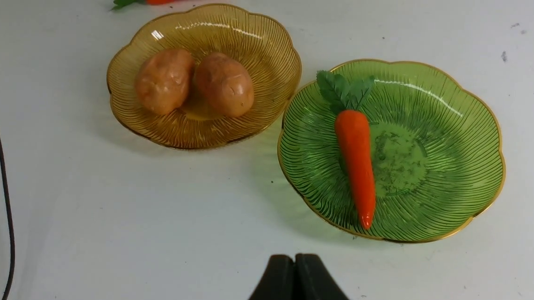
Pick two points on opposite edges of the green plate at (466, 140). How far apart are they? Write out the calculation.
True size ≈ 24.6 cm
Edges: (277, 144), (503, 157)
Size in the image = √((503 − 277)² + (157 − 144)²) = 226 px
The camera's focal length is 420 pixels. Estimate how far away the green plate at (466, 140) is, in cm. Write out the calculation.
Distance from the camera = focal length × true size / size in the image = 420 × 24.6 / 226 = 45.7 cm
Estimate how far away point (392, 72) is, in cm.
53.9
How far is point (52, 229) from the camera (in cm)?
49.2
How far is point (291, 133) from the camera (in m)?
0.497
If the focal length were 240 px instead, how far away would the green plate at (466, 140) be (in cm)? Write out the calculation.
Distance from the camera = focal length × true size / size in the image = 240 × 24.6 / 226 = 26.1 cm
